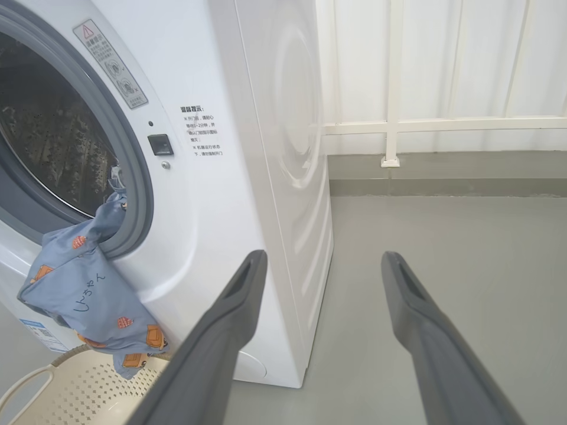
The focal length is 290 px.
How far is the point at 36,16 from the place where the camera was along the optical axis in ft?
1.00

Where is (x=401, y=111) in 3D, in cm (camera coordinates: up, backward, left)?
(40.7, -115.3, -47.3)

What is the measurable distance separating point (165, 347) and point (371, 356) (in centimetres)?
39.5

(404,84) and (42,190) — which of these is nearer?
(42,190)

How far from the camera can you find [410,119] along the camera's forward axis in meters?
1.16

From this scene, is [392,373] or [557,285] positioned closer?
[392,373]

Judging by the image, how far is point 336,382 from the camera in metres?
0.53

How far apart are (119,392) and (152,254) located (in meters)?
0.36

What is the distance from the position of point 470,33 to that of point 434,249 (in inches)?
30.22

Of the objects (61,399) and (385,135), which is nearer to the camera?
(61,399)

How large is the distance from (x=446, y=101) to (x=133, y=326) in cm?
122.7

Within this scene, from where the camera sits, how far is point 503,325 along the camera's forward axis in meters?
0.56

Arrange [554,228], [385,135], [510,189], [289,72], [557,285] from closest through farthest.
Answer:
[289,72] → [557,285] → [554,228] → [510,189] → [385,135]

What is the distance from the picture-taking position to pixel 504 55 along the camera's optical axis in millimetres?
960

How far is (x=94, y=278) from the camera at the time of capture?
1.433 ft

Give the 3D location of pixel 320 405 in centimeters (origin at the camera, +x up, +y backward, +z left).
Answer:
(-35.7, -50.2, -6.6)

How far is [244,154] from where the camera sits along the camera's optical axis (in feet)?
1.00

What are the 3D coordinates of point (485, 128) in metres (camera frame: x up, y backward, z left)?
(0.324, -1.050, -0.773)

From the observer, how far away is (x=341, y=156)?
1355 mm

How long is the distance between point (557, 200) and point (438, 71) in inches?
25.16

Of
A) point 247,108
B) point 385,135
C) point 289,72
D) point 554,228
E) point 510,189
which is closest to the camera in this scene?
point 247,108

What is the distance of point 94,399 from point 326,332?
48.2 centimetres

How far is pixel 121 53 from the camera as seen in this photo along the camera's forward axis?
298 mm
